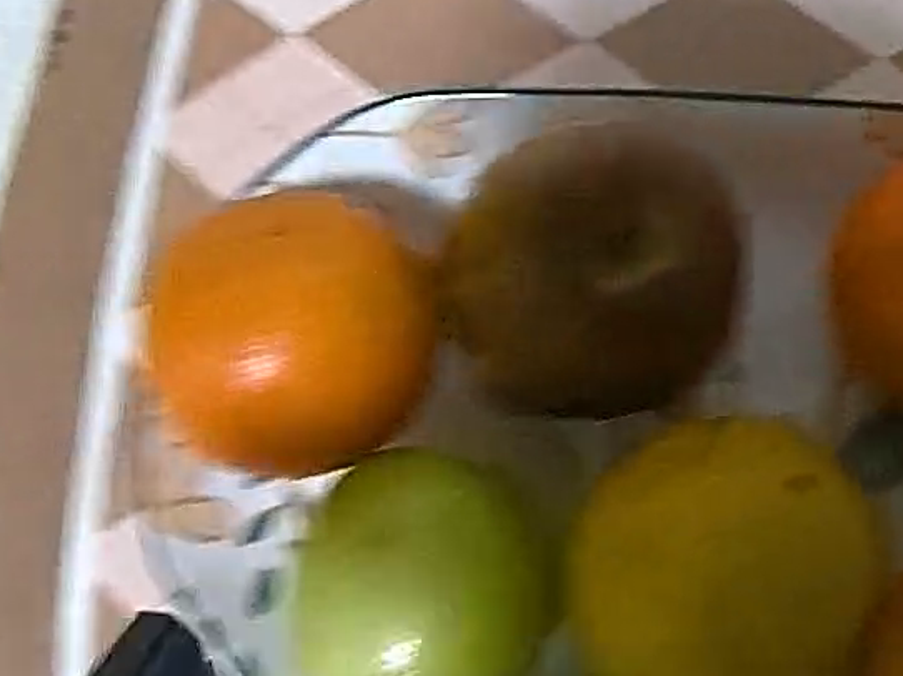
Looking through the camera, how would the dark red apple at x=590, y=272 have to move, left/right, up/down and forward/back, to end up at the yellow citrus at x=723, y=581? Answer in cm. Count right and down and forward as positive.
=> [2.3, 5.5, -1.7]
In the robot's view, is the dark red apple wider than 3 centimetres?
=> Yes.
